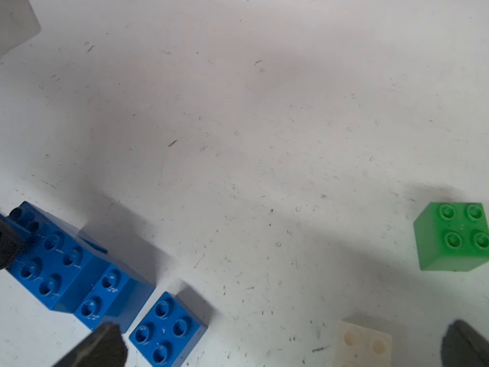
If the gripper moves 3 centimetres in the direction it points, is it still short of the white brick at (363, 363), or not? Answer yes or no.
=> yes
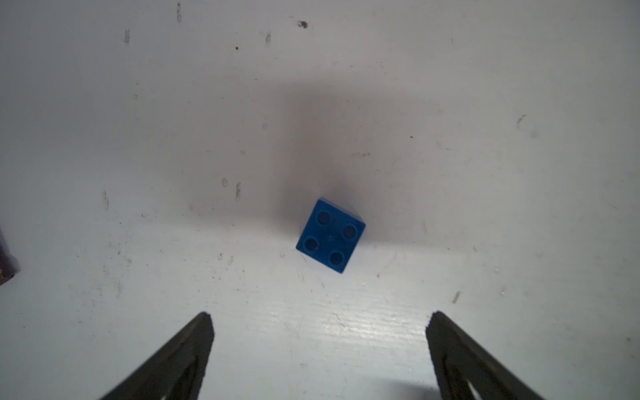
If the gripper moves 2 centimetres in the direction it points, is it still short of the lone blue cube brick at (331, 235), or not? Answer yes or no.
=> yes
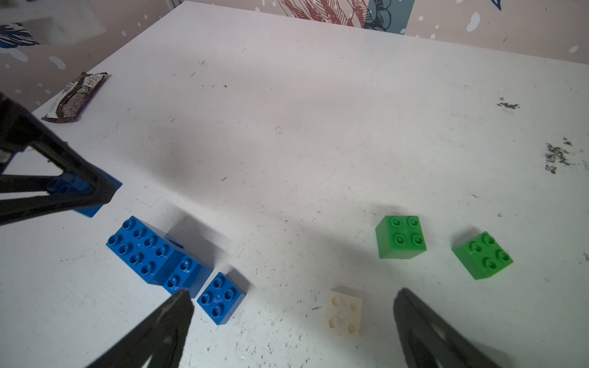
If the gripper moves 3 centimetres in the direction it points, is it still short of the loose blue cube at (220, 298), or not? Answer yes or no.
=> yes
